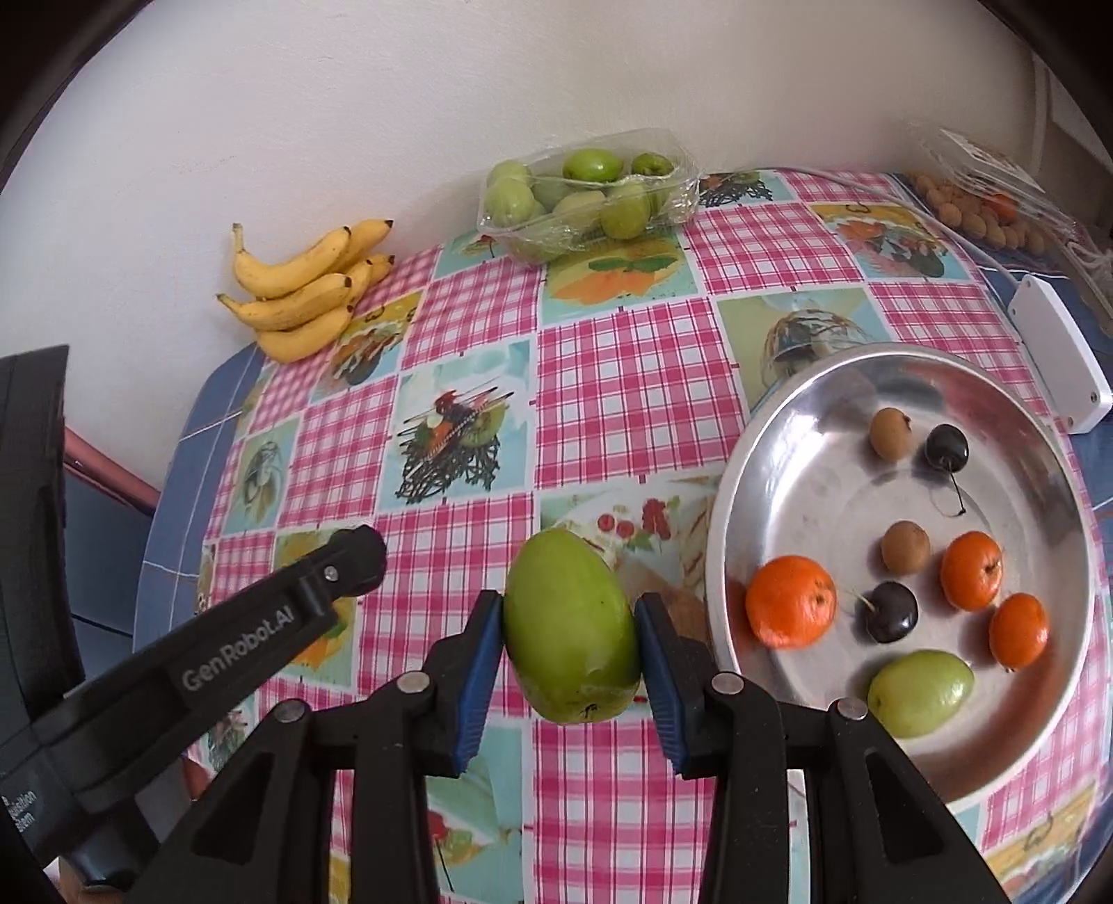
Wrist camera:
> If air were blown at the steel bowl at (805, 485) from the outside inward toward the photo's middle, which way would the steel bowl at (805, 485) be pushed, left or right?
left
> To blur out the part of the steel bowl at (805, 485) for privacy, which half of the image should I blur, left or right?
right
